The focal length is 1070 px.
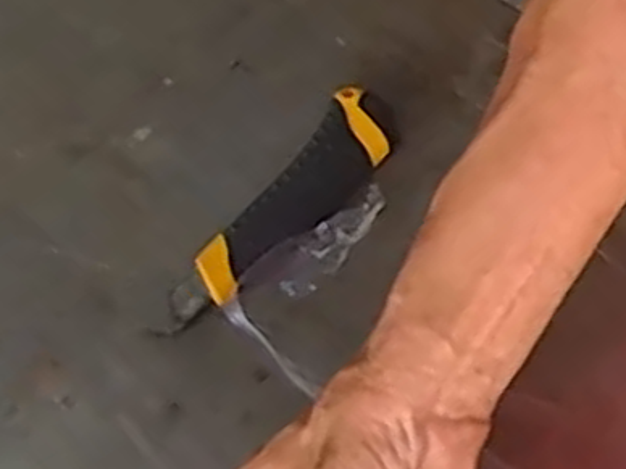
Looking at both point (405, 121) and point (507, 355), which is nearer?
point (507, 355)

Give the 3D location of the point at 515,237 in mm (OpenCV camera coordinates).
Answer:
(74, 1, 386)

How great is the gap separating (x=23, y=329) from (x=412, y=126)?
22.9 cm

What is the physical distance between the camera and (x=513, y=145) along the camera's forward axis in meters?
0.385

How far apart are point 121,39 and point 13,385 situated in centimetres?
21.3

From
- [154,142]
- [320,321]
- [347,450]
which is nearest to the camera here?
[347,450]

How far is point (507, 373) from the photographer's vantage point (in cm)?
40.1

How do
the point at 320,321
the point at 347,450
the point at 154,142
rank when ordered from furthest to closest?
the point at 154,142
the point at 320,321
the point at 347,450

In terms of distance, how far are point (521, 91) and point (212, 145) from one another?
247 mm

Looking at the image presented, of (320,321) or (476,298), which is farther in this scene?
(320,321)

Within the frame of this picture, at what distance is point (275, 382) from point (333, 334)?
0.038m

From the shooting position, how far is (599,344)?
0.524 m

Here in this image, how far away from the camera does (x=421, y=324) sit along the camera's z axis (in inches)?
15.27

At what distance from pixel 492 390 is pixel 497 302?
0.119 ft

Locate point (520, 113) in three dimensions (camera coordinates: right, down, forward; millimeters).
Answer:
(75, -44, 385)

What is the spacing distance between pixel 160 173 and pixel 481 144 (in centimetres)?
24.5

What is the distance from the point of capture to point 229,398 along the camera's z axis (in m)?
0.526

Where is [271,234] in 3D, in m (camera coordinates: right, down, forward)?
(-0.021, 0.000, 0.550)

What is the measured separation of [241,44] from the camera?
2.045 ft

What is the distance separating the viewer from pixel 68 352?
54.5cm

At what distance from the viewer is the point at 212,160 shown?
0.590 metres

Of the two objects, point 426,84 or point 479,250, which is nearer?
point 479,250

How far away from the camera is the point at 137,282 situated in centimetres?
55.7
